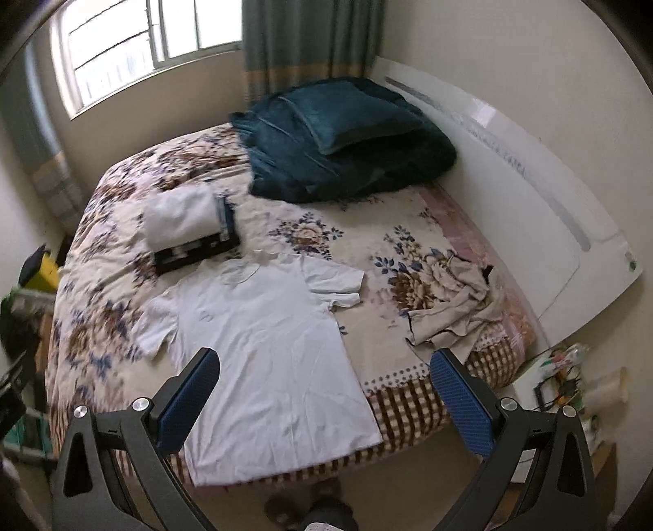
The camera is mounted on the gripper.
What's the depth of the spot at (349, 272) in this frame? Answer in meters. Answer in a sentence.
From the viewpoint of this photo, the spot at (349, 272) is 0.640m away.
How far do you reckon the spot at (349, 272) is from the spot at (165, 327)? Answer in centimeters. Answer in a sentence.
Going straight from the spot at (349, 272) to the spot at (165, 327) covers 49.3cm.
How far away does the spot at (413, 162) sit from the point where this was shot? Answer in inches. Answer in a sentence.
The spot at (413, 162) is at a depth of 30.6in.
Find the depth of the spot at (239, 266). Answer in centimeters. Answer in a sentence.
The spot at (239, 266) is at a depth of 63.5cm.
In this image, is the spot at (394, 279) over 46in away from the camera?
no
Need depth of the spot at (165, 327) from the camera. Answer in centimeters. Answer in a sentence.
The z-distance from the camera to the spot at (165, 327) is 53.4cm.
